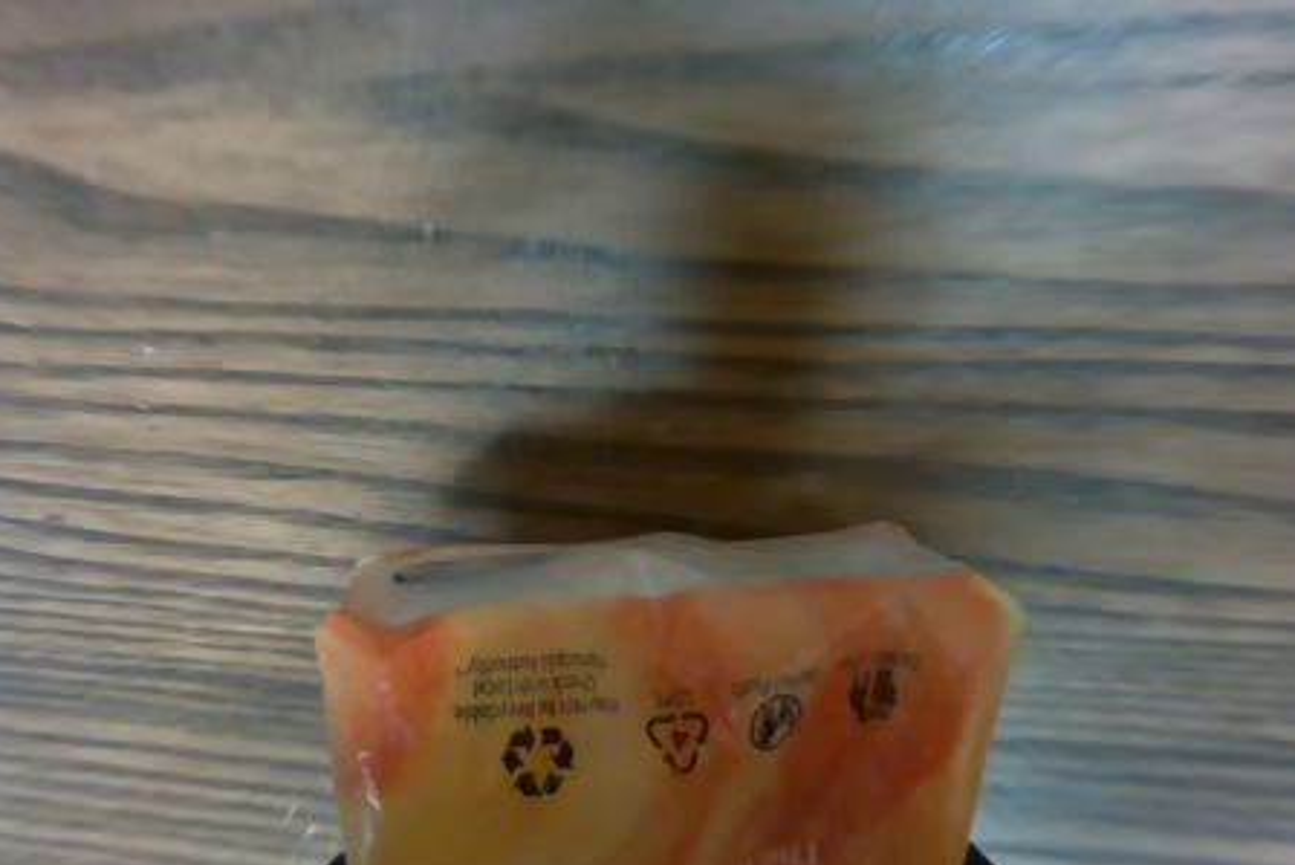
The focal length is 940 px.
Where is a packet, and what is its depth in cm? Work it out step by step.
Location: (660, 721)
Edges: (336, 783), (978, 783)
Apparent span = 978 - 336 = 642 px
Physical span ≈ 4.7 cm
Distance = focal length · physical span / apparent span = 940 · 4.7 / 642 = 6.9 cm
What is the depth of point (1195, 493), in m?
0.10
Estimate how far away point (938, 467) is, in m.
0.10
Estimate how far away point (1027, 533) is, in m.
0.11
